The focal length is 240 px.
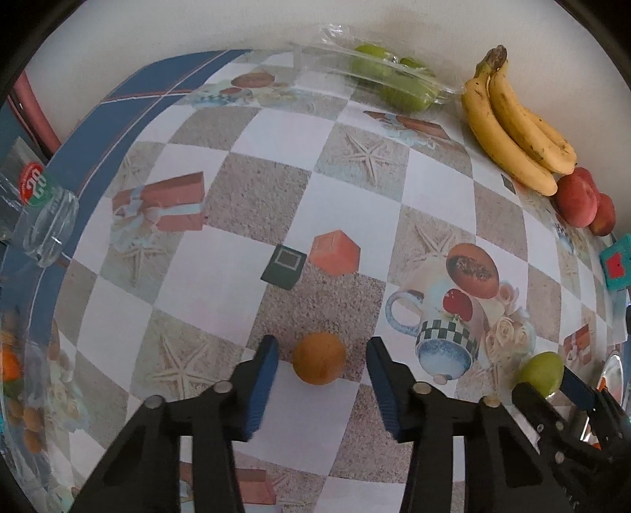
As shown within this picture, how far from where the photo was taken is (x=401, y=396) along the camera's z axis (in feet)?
0.240

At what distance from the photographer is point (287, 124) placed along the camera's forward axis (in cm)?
17.2

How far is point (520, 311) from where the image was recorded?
0.482 feet

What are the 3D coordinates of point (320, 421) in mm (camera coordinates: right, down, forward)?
(1, 80, 117)

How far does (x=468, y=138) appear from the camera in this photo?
20.7cm

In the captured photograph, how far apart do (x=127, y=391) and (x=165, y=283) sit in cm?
7.9

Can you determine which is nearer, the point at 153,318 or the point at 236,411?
the point at 236,411

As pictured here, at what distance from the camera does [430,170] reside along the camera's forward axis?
0.174 m

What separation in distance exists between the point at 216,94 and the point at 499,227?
31.1 cm

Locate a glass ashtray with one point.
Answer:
(49,229)

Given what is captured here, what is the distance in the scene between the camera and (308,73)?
0.707 ft

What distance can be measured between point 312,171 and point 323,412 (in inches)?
6.12

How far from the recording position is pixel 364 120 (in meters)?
0.184

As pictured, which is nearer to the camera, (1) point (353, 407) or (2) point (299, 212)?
(1) point (353, 407)

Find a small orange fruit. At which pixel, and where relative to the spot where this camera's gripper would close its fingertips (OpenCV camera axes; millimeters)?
(320, 357), offset (0, 2, -22)

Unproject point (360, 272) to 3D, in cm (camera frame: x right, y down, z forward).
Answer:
(2.4, -0.3, 14.4)

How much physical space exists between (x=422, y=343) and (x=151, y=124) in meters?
0.303

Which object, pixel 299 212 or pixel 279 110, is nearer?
pixel 299 212

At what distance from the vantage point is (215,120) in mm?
168
